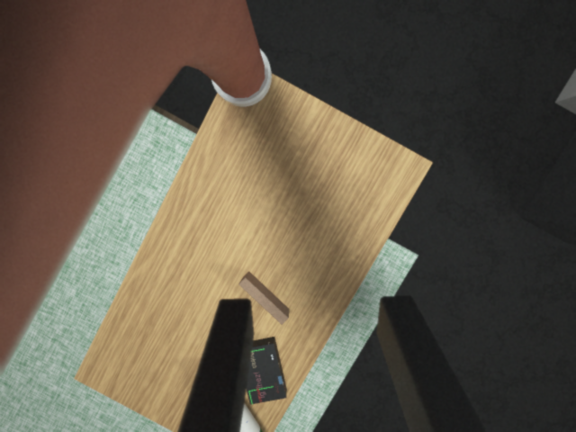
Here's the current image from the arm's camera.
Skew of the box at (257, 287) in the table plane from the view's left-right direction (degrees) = 44
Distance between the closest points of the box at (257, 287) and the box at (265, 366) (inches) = 1.5
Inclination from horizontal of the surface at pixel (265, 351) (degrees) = 0
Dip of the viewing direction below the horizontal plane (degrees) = 84
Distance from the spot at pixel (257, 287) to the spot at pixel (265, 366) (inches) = 5.2
